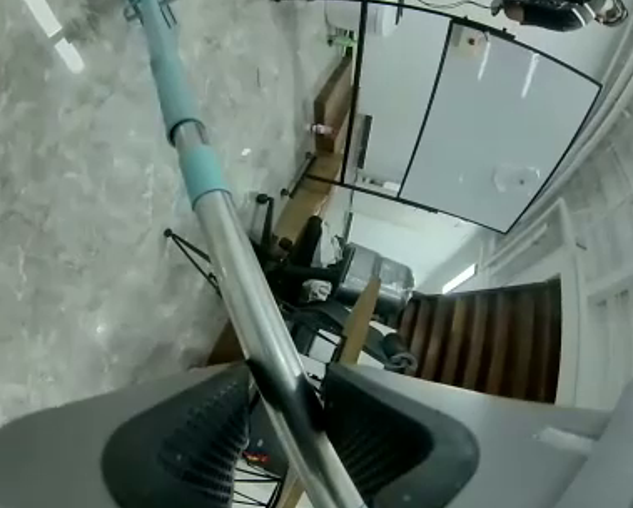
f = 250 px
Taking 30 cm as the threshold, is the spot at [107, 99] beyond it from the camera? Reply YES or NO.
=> YES
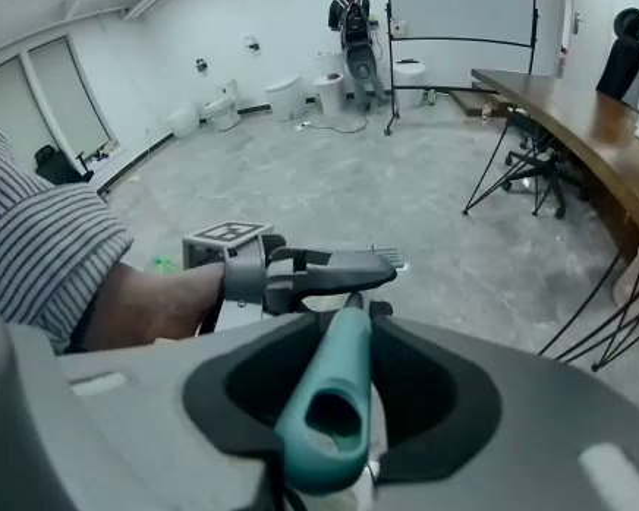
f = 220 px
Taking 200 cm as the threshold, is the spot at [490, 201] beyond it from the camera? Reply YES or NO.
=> NO
